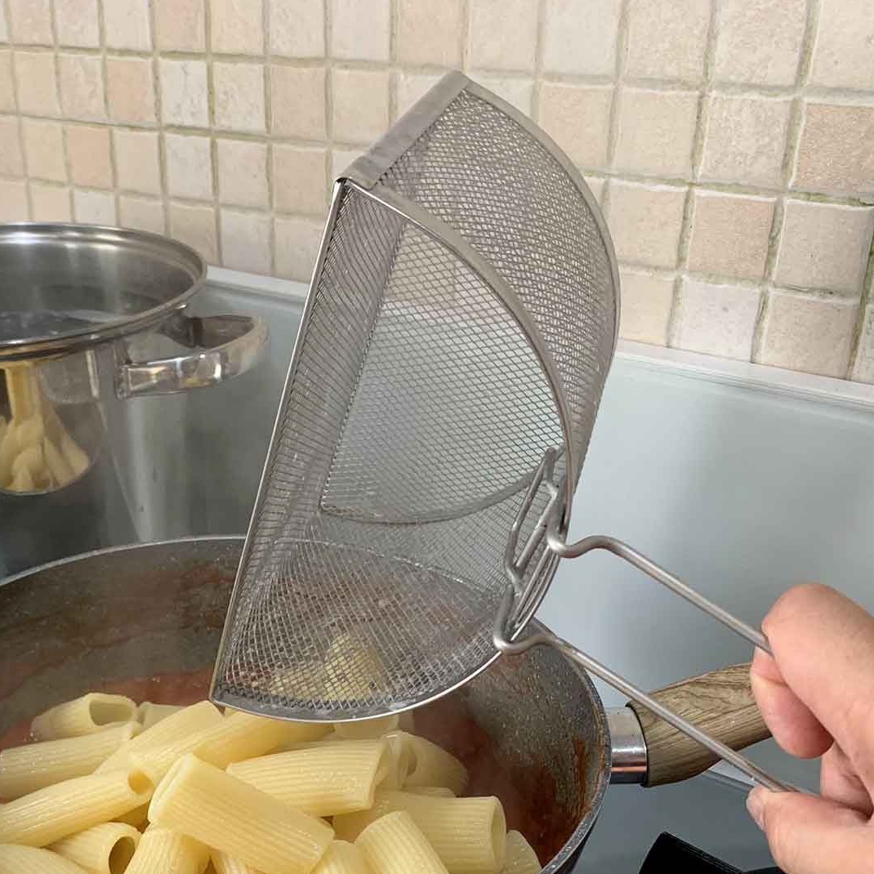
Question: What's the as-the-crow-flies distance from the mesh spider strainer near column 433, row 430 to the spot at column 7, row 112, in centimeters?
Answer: roughly 36.4 centimeters

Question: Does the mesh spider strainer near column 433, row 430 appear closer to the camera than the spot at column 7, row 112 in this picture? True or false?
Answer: true

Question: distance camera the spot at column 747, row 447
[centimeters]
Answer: roughly 72.0 centimeters

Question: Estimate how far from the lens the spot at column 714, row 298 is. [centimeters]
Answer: roughly 72.2 centimeters

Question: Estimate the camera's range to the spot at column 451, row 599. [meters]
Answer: roughly 0.666 meters

